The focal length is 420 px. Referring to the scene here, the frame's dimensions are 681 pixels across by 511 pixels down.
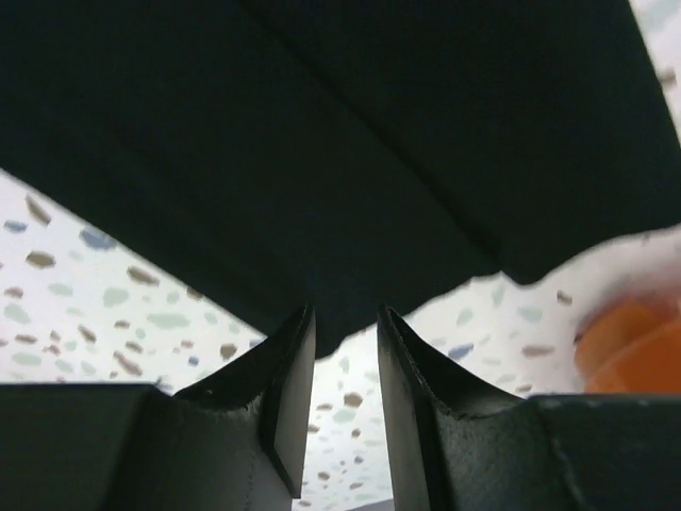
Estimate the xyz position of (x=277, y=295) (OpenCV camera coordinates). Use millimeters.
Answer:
(-43, 20, 253)

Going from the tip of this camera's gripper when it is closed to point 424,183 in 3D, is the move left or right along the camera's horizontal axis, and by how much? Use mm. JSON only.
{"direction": "right", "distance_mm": 37}

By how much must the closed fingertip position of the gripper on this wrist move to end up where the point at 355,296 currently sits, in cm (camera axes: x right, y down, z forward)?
(0.5, 0.3, 10.3)

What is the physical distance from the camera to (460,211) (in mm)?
209

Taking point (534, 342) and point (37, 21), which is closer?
point (37, 21)

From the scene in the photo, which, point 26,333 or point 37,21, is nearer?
point 37,21

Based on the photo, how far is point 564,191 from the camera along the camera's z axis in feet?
0.654

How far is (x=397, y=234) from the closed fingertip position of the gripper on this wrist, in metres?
0.082

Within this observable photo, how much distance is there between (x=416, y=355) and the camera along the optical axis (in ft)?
0.317

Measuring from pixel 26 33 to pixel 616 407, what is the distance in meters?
0.213

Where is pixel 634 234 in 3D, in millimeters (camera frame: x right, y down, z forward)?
(148, -14, 215)

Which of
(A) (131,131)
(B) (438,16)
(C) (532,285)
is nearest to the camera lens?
(B) (438,16)

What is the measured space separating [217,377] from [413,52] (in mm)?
138

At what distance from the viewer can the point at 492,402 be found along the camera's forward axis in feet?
0.220

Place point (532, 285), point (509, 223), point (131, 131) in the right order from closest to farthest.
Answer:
point (131, 131)
point (509, 223)
point (532, 285)

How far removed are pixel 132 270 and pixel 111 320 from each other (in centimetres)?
5.6

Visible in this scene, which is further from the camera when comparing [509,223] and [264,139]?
[509,223]

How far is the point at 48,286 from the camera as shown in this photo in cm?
25.6

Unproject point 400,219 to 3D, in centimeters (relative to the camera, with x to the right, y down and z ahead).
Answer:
(2.6, -2.2, 21.4)

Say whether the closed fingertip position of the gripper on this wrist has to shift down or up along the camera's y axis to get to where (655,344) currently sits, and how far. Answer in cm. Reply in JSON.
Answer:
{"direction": "down", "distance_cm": 2.4}

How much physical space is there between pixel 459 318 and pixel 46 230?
245mm

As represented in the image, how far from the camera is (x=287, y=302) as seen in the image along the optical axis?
25.7 cm

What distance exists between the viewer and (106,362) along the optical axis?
0.310m

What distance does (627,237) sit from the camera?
21.8 centimetres

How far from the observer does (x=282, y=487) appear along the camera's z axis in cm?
7.9

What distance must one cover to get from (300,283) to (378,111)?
0.363 feet

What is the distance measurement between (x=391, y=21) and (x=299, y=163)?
70 millimetres
